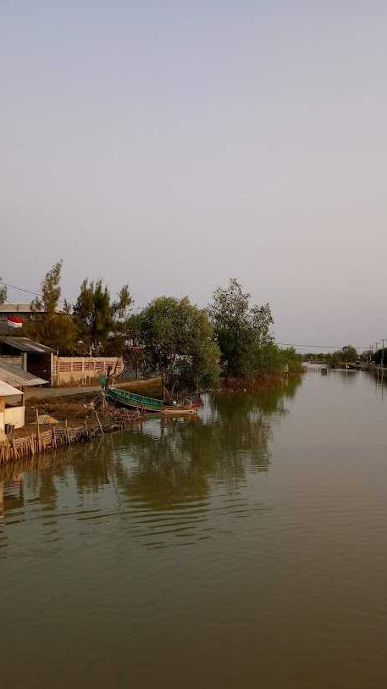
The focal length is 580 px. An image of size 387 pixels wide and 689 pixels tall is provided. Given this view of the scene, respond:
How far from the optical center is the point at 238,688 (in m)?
8.19

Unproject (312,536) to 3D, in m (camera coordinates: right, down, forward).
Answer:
(3.01, 4.83, 14.50)

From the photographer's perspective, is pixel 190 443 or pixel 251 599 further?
pixel 190 443

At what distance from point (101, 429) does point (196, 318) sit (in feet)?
52.1

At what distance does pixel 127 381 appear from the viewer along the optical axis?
5413 cm

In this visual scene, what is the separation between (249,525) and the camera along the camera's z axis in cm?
1528

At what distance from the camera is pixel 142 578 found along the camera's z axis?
11904mm

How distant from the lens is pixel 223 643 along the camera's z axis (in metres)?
9.41

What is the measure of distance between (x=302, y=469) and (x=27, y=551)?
12.2m

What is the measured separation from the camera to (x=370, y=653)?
9.05m

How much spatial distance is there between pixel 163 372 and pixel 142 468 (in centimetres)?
2191

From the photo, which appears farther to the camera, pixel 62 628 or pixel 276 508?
pixel 276 508

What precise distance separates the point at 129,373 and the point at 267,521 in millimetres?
43577

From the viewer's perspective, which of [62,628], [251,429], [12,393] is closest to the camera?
[62,628]

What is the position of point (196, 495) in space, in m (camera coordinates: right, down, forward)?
(0.11, 4.91, 18.80)

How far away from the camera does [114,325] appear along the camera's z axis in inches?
2450

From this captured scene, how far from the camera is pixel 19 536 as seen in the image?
14481mm

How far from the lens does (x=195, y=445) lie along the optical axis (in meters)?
29.3

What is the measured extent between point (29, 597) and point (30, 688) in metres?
2.96

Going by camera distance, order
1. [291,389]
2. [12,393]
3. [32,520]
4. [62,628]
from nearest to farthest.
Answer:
[62,628] < [32,520] < [12,393] < [291,389]

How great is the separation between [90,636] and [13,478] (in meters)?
11.8

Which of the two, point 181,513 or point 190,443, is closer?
point 181,513

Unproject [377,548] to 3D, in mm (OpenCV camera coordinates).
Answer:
(4359, 4845, 13626)
